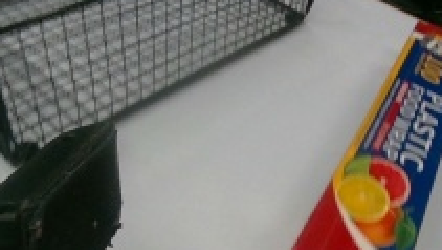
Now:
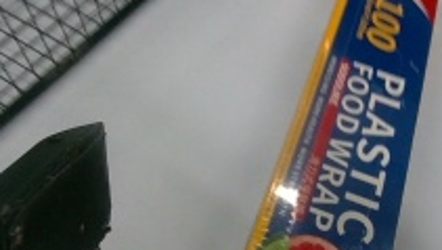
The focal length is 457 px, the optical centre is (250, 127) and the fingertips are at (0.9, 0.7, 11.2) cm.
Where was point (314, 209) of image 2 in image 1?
[385, 148]
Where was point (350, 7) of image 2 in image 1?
[410, 56]
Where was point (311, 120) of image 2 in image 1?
[383, 106]
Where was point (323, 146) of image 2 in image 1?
[392, 119]
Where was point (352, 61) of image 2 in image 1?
[411, 83]
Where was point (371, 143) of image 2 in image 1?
[423, 125]
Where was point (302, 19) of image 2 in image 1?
[367, 75]
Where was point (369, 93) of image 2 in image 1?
[422, 101]
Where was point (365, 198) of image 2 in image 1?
[418, 150]
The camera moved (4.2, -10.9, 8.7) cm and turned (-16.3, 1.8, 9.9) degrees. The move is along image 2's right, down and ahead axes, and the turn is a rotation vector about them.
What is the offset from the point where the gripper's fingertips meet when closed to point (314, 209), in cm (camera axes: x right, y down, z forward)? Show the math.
Match in image 1: (385, 148)
Lens distortion: small
Without the rotation = (385, 148) rotated by (16.3, -1.8, -9.9) degrees = (364, -6)
Parallax in y = -6 - 209 = -215 px
Pixels from centre = -6 - 127 = -133 px
Depth = (focal length * move down - pixels from centre * move ahead) / parallax = (457 * (-10.9) - (-133) * 8.7) / (-215) = (-4981.3 - (-1157.1)) / (-215) = -3824.2 / (-215) = 17.8 cm
Right of the camera = (x - centre x) * depth / focal length = (314 - 250) * 17.8 / 457 = 2.5 cm
Down from the camera = (y - centre y) * depth / focal length = (209 - 127) * 17.8 / 457 = 3.2 cm
From the fingertips = (right, down, depth) - fingertips = (2.5, 3.2, 17.8) - (0.9, 0.7, 11.2) = (1.6, 2.5, 6.6) cm
If I closed now, would that point be between the fingertips? no
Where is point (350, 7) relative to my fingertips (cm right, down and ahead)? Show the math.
Match in image 1: (410, 56)
Lens distortion: small
Without the rotation = (410, 56) rotated by (16.3, -1.8, -9.9) degrees = (381, -114)
Parallax in y = -114 - 7 = -121 px
Pixels from centre = -114 - 127 = -241 px
Depth = (focal length * move down - pixels from centre * move ahead) / parallax = (457 * (-10.9) - (-241) * 8.7) / (-121) = (-4981.3 - (-2096.7)) / (-121) = -2884.6 / (-121) = 23.8 cm
Right of the camera = (x - centre x) * depth / focal length = (350 - 250) * 23.8 / 457 = 5.2 cm
Down from the camera = (y - centre y) * depth / focal length = (7 - 127) * 23.8 / 457 = -6.2 cm
From the fingertips = (right, down, depth) - fingertips = (5.2, -6.2, 23.8) - (0.9, 0.7, 11.2) = (4.3, -6.9, 12.6) cm
If I closed now, would that point be between the fingertips? no
